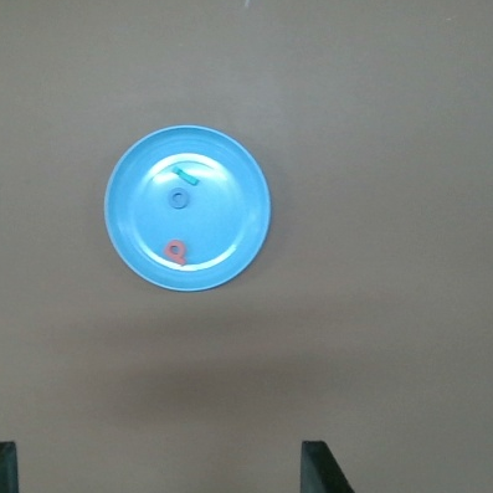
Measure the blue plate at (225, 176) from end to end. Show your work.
Real size ~ 19.8 cm
Endpoints: (104, 208), (270, 208)
Size in pixels = 270 - 104 = 166 px
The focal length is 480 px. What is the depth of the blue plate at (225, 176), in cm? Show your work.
Distance from the camera = focal length * real size / size in pixels = 480 * 19.8 / 166 = 57.3 cm
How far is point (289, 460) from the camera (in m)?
0.643
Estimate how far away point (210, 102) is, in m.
0.581
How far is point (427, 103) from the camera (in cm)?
56.7
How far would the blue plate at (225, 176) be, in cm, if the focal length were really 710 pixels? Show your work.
Distance from the camera = focal length * real size / size in pixels = 710 * 19.8 / 166 = 84.7 cm
